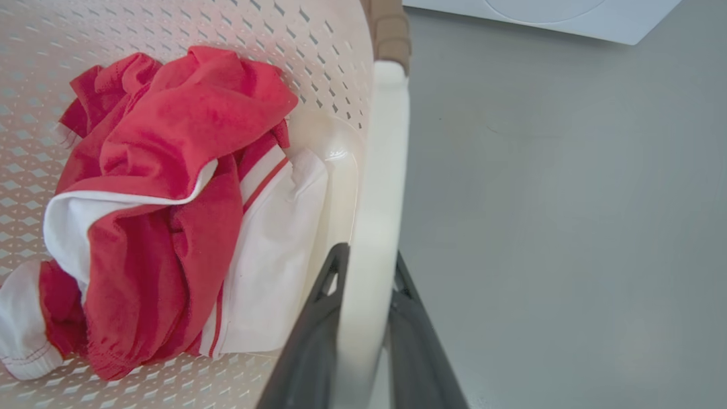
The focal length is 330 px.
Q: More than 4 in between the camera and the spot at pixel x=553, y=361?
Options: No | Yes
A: Yes
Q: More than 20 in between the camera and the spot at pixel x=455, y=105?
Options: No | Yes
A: No
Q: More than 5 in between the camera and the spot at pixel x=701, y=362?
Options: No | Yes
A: Yes
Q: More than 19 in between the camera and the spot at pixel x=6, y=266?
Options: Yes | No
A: No
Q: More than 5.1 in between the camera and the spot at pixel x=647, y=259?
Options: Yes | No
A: Yes
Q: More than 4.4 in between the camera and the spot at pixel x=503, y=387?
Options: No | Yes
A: Yes
